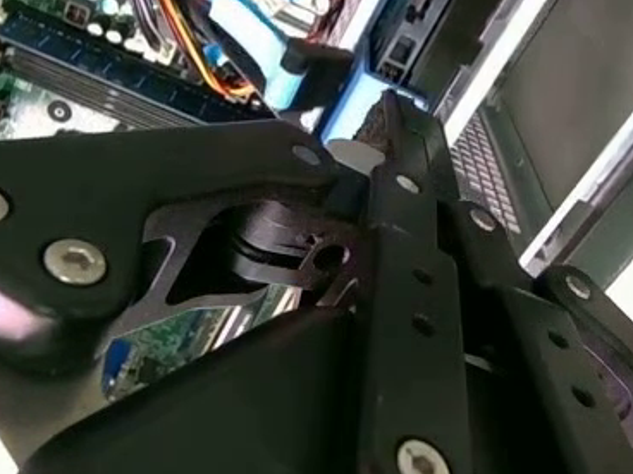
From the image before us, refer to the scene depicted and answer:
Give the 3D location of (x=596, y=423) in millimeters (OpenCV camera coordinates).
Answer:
(33, 22, 80)

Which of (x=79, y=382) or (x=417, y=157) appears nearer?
(x=79, y=382)

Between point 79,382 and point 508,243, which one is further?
point 508,243

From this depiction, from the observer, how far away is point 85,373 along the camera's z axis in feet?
0.247

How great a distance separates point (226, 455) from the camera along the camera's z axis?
6.6cm

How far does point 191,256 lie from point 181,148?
18 millimetres

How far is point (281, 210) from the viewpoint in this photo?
0.357 feet

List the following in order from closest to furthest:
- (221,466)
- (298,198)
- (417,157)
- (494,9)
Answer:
(221,466) → (298,198) → (417,157) → (494,9)

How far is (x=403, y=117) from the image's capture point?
0.147 m

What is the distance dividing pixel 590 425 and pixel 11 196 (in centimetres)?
7.1

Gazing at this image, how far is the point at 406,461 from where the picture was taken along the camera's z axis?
65mm

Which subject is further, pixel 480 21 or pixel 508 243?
pixel 480 21

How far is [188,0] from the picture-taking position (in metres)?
0.270

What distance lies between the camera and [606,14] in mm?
258

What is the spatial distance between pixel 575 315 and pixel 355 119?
0.104 meters

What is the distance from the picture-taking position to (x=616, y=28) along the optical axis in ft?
0.807

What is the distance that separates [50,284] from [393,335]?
37mm

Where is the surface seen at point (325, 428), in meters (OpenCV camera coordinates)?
(0.001, 0.020, 0.074)

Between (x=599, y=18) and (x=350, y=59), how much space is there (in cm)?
17.4

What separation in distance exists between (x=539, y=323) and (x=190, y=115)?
0.260 m

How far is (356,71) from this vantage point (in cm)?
19.3

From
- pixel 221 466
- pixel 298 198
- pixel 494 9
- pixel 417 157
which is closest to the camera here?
pixel 221 466

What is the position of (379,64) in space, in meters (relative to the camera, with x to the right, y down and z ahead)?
(0.018, -0.049, 0.189)
